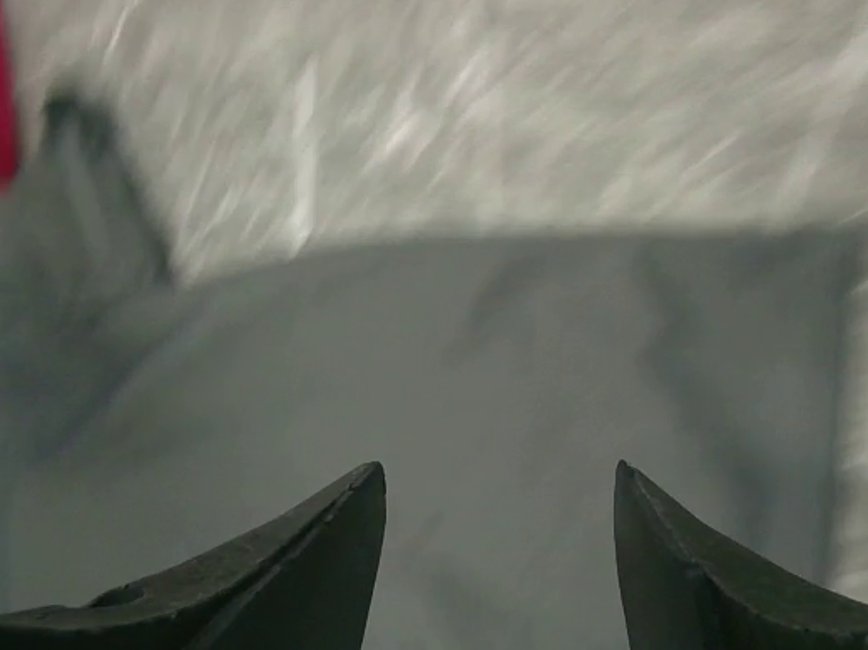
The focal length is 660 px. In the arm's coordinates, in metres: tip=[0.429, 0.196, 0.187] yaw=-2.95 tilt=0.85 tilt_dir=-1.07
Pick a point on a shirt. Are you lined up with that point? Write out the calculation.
Shirt: at (474, 351)
Spot straight below the gripper: (632, 412)
Offset right in the image ≈ -0.079 m
Offset up in the image ≈ 0.029 m
Image right, in the arm's axes = (cos(yaw), sin(yaw)) = (cos(-2.95), sin(-2.95)) = (-0.982, -0.190)
Image up, in the arm's axes = (-sin(yaw), cos(yaw)) = (0.190, -0.982)
Move = offset right × image right + offset up × image up = -0.079 × (-0.982, -0.190) + 0.029 × (0.190, -0.982) = (0.083, -0.013) m
Target = tip + move = (0.429, 0.196) + (0.083, -0.013) = (0.512, 0.183) m
Distance to move = √(0.083² + (-0.013)²) = 0.084 m
Lined up (within 0.02 m)? 0.084 ≥ 0.02, so no
